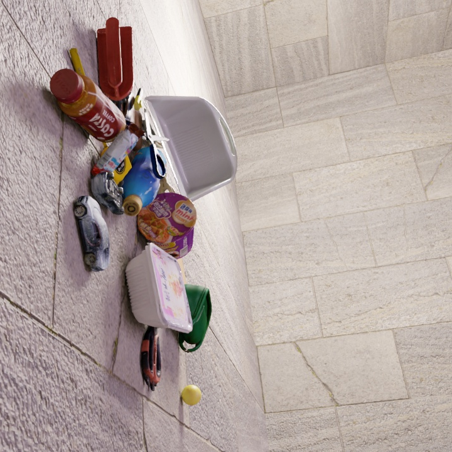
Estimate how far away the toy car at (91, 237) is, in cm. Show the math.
Edges: (85, 195), (101, 270)
Physical size ≈ 10.4 cm
Size in pixels = √((101 − 85)² + (270 − 195)²) = 77 px
Focal length ≈ 580 px
Distance from the camera = focal length × physical size ÷ size in pixels = 580 × 10.4 ÷ 77 = 78.3 cm
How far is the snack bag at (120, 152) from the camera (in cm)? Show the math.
Edges: (136, 124), (93, 175)
Physical size ≈ 10.0 cm
Size in pixels = √((136 − 93)² + (175 − 124)²) = 67 px
Distance from the camera = focal length × physical size ÷ size in pixels = 580 × 10.0 ÷ 67 = 86.6 cm
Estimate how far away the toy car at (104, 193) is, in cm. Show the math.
Edges: (96, 174), (122, 214)
Physical size ≈ 7.1 cm
Size in pixels = √((122 − 96)² + (214 − 174)²) = 48 px
Distance from the camera = focal length × physical size ÷ size in pixels = 580 × 7.1 ÷ 48 = 85.8 cm
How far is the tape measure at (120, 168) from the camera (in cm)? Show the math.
Edges: (100, 153), (129, 170)
Physical size ≈ 5.4 cm
Size in pixels = √((129 − 100)² + (170 − 153)²) = 34 px
Distance from the camera = focal length × physical size ÷ size in pixels = 580 × 5.4 ÷ 34 = 92.1 cm
